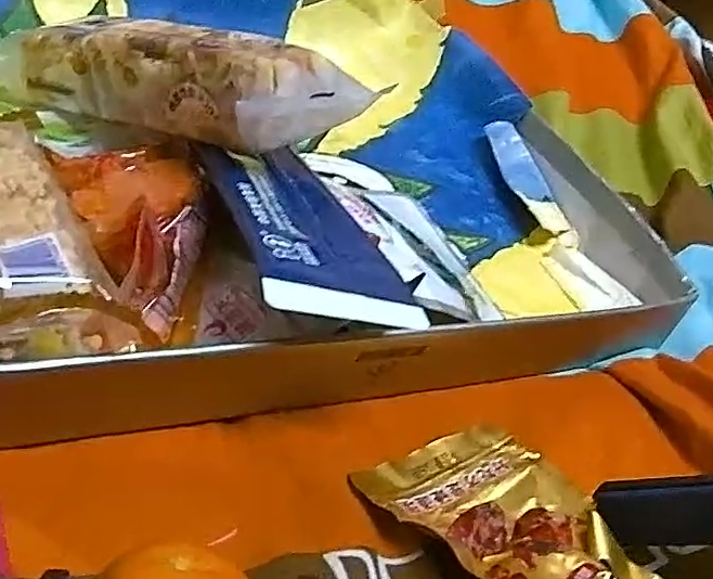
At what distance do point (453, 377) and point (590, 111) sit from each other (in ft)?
0.973

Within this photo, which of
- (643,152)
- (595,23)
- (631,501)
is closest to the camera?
(631,501)

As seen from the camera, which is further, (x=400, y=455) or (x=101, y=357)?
(x=400, y=455)

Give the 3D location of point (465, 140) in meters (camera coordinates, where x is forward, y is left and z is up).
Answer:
(0.403, -0.057, 0.076)

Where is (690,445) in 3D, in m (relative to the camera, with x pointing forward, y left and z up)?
(0.269, -0.123, -0.051)

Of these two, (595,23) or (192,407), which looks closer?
(192,407)

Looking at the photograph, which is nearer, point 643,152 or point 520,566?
point 520,566

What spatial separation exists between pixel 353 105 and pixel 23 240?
112mm

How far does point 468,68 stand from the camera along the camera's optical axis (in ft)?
1.369

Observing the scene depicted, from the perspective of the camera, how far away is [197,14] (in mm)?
388

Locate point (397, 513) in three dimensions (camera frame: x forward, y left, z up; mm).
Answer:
(193, -11, -54)

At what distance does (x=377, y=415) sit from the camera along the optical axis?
23.2 cm

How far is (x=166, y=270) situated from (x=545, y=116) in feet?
0.950

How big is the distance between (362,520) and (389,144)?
0.744ft

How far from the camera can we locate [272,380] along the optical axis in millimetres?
207

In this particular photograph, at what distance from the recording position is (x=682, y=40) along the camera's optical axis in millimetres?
614

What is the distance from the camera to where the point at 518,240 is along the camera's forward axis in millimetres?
356

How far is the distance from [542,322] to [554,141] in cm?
15.2

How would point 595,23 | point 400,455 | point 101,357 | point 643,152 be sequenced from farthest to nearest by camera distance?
1. point 595,23
2. point 643,152
3. point 400,455
4. point 101,357

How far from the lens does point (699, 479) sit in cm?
18.7

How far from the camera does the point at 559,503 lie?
198mm

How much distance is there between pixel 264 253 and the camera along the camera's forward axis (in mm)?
192

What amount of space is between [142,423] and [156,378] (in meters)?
0.016
